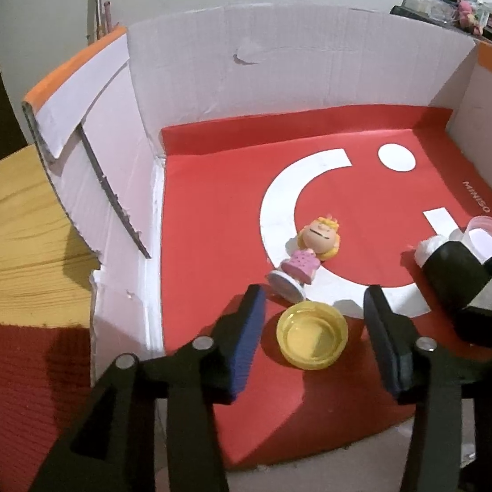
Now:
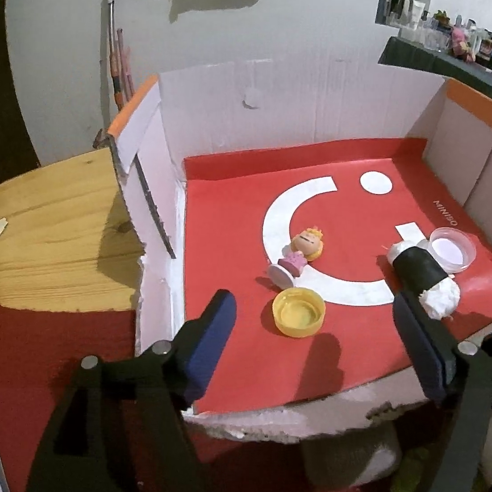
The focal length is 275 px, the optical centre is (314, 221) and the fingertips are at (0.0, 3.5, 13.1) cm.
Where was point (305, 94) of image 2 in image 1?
[314, 49]
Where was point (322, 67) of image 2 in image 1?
[338, 16]
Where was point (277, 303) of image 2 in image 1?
[282, 323]
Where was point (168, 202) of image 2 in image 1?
[140, 187]
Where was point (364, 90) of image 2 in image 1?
[387, 47]
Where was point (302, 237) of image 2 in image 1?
[312, 230]
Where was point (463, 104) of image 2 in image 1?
out of view
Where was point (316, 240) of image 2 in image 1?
[331, 234]
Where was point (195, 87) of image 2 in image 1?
[176, 39]
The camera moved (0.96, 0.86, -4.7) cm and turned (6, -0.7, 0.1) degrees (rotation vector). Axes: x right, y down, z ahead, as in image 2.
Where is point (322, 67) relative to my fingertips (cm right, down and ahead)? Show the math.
Match in image 1: (338, 16)
Lens distortion: too large to triangulate
Depth by eye ~ 20.7 cm
Right of the camera ~ 0.7 cm
Down from the camera ~ -13.1 cm
From the fingertips = (right, down, depth) - fingertips = (0.7, -13.1, 20.7) - (0.0, 3.5, 13.1) = (0.7, -16.6, 7.6) cm
Would the fingertips close on that exact spot? no
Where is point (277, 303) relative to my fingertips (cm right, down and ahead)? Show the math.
Match in image 1: (282, 323)
Lens distortion: small
Corrected for the turn = (282, 323) rotated by (-6, 0.7, -0.1) degrees = (284, 357)
Disparity in y = 357 - 303 = 54 px
Pixels from centre = 357 - 221 = 136 px
Depth = (focal length * move down - pixels from centre * move ahead) / disparity = (275 * 0.86 - 136 * (-4.7)) / 54 = (236.5 - (-639.2)) / 54 = 875.7 / 54 = 16.2 cm
Right of the camera ~ -2.3 cm
Down from the camera ~ 5.0 cm
From the fingertips = (right, down, depth) - fingertips = (-2.3, 5.0, 16.2) - (0.0, 3.5, 13.1) = (-2.3, 1.5, 3.1) cm
Would the fingertips close on that exact spot? no
